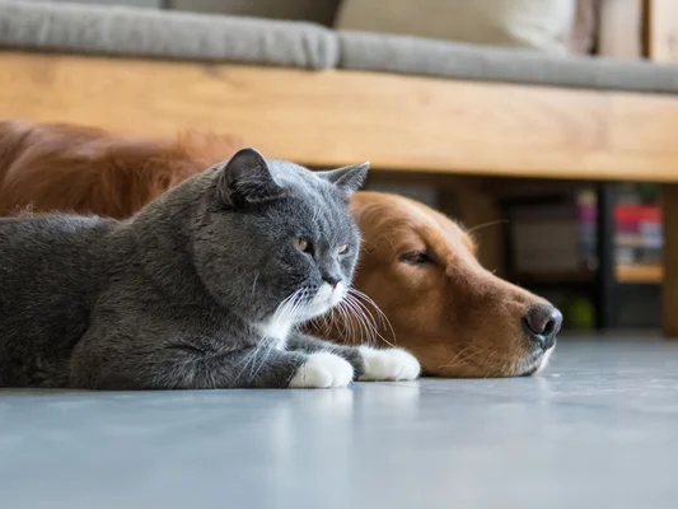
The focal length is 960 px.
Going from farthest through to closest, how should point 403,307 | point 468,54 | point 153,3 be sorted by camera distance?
1. point 153,3
2. point 468,54
3. point 403,307

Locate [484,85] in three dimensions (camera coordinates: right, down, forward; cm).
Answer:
(36, -42, 240)

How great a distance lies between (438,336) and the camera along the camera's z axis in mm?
1464

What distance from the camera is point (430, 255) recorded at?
152 cm

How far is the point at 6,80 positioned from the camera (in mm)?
2059

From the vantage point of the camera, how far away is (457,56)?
7.71 ft

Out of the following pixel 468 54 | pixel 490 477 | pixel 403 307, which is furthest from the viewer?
pixel 468 54

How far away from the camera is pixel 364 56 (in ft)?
7.52

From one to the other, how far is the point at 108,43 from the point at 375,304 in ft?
3.20

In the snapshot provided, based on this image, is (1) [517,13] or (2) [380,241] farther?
(1) [517,13]

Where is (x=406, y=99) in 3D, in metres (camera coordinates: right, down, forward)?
(0.16, -0.38, 2.33)

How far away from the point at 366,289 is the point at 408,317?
8 cm

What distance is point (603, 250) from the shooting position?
3.74 meters

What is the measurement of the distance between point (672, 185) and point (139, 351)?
202 centimetres

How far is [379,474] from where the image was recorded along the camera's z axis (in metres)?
0.65

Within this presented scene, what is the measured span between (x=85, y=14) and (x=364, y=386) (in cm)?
123

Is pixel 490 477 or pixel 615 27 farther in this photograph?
pixel 615 27

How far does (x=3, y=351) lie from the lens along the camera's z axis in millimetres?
1255

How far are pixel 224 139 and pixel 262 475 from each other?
1099mm

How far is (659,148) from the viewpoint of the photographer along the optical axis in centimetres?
259

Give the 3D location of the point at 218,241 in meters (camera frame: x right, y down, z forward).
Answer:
(-0.15, -0.02, 1.20)

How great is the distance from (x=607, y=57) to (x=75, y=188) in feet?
5.23

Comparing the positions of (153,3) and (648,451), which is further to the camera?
(153,3)
